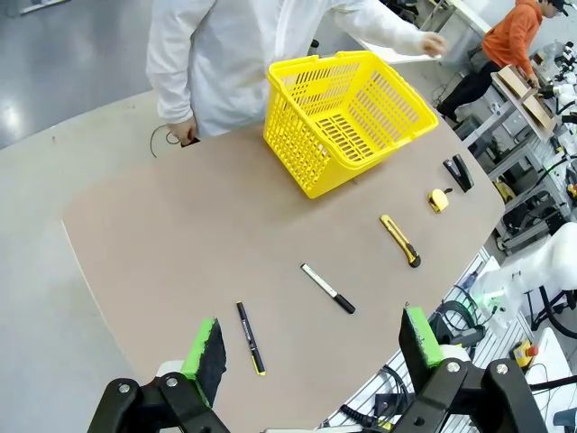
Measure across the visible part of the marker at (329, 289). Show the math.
Physical size: about 13.8 cm
Opposite edges: (302, 264), (354, 312)
Size in the image = sqrt((354 - 302)^2 + (312 - 264)^2) = 71 px
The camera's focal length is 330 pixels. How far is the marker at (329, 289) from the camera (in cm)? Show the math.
Distance = focal length * physical size / size in the image = 330 * 13.8 / 71 = 64.1 cm
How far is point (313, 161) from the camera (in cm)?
59.7
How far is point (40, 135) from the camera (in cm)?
141.0
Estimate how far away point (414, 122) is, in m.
0.723
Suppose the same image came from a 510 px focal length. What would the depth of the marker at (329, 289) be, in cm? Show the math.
Distance = focal length * physical size / size in the image = 510 * 13.8 / 71 = 99.1 cm
